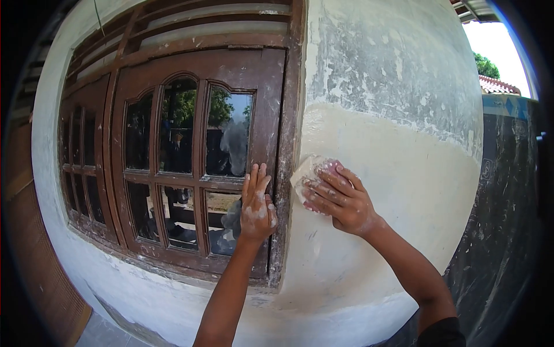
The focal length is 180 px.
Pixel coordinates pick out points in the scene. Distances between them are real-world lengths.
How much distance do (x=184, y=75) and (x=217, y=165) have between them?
9.80 inches

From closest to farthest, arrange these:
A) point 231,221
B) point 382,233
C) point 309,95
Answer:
point 382,233, point 309,95, point 231,221

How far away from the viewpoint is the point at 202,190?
1.314 feet

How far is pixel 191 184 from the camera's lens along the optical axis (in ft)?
1.297

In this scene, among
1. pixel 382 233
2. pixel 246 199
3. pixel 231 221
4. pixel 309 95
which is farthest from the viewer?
pixel 231 221

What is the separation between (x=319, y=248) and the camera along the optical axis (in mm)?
405

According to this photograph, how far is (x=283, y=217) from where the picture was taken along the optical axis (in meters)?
0.416

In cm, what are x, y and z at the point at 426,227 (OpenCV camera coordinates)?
(50.2, 16.7, 41.7)

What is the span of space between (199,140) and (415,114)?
0.550 metres

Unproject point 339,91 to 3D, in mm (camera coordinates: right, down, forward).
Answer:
(130, -179, 323)

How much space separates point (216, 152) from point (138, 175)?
0.810ft

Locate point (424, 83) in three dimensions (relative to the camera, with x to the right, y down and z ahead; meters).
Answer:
(0.424, -0.269, 0.317)

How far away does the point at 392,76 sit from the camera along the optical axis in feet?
1.035

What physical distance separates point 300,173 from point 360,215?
0.132 metres

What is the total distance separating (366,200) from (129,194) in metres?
0.620

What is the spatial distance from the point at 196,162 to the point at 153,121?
0.168 metres

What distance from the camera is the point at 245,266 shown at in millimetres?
335

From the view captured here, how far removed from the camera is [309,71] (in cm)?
31.2

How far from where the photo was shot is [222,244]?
447mm

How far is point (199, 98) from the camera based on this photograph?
0.349m

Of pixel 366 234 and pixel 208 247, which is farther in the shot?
pixel 208 247

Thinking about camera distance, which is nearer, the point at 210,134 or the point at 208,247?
the point at 210,134

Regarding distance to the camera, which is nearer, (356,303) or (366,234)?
(366,234)
